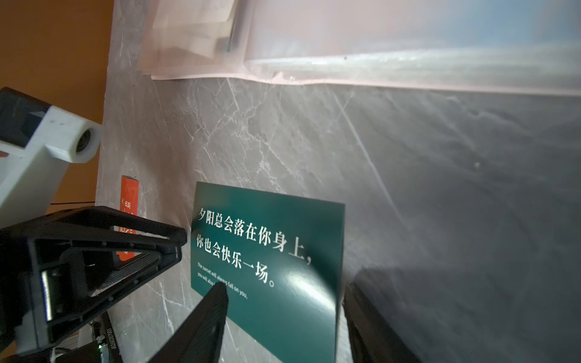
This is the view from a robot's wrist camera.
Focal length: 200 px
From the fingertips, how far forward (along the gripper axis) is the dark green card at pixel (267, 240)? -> ~0.039 m
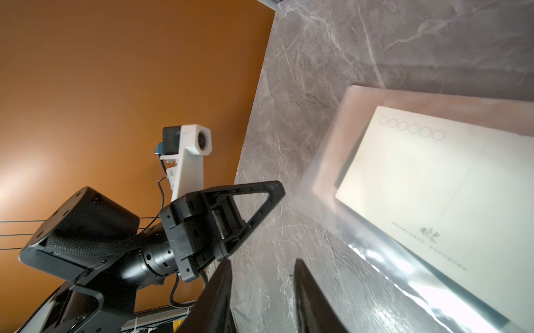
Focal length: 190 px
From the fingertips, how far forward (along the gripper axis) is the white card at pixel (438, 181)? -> ~0.059 m
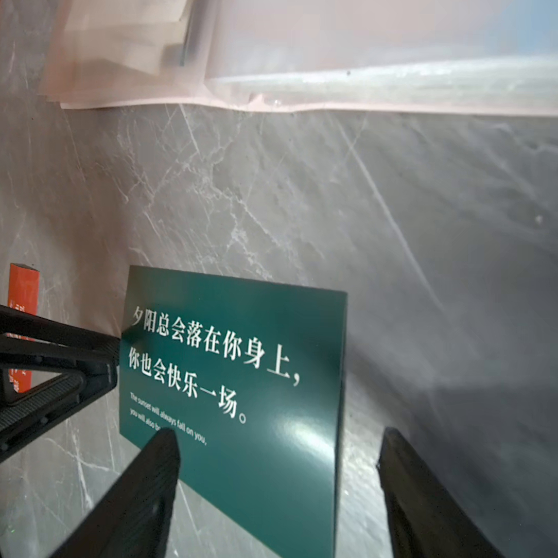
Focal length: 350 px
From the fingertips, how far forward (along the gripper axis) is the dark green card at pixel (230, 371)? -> ~0.049 m
